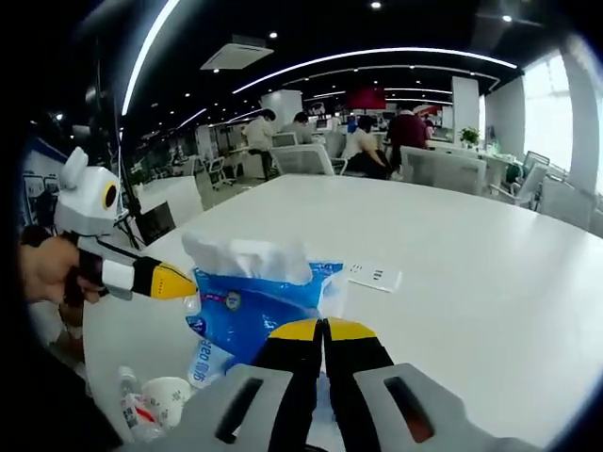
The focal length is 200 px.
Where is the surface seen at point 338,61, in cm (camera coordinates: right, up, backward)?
(48.3, 401.1, -346.5)

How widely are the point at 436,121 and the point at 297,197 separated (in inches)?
207.01

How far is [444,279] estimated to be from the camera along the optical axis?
0.312 meters

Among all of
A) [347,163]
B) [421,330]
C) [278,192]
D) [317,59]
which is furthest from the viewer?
[317,59]

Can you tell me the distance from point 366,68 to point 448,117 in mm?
2428

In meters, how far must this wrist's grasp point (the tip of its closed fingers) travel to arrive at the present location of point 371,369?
0.067

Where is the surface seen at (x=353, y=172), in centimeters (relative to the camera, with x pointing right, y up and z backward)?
(45.5, 73.7, -246.1)

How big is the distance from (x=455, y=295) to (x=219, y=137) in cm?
590.0

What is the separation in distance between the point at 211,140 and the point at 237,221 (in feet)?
17.397

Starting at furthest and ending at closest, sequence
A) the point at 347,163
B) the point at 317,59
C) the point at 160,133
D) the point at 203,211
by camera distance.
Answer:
the point at 160,133
the point at 317,59
the point at 347,163
the point at 203,211

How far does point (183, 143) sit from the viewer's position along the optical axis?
14.065 feet

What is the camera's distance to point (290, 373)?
61 mm

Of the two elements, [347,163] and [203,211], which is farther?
[347,163]

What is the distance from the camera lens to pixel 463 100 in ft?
10.247

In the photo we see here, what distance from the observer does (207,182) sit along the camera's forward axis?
4133 mm

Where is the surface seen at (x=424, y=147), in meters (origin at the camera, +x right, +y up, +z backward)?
(1.453, 1.137, -2.289)

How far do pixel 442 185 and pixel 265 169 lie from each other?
331.7 cm

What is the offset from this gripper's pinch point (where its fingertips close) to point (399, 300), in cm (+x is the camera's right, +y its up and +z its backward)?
(11.9, -5.9, -16.3)

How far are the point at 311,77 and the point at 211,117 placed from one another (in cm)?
304.8

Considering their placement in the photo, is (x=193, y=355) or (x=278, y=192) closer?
(x=193, y=355)

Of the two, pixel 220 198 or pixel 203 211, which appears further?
pixel 220 198

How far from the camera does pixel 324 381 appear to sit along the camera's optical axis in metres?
0.180

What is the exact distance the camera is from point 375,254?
40.4cm

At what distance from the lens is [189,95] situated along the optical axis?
3.461 m

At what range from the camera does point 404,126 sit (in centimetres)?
222.4

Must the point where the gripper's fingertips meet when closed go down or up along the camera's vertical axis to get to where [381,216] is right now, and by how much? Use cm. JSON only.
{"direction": "up", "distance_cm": 9.6}

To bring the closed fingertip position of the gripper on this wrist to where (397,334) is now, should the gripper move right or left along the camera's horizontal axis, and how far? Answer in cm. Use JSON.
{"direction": "right", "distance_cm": 9.9}
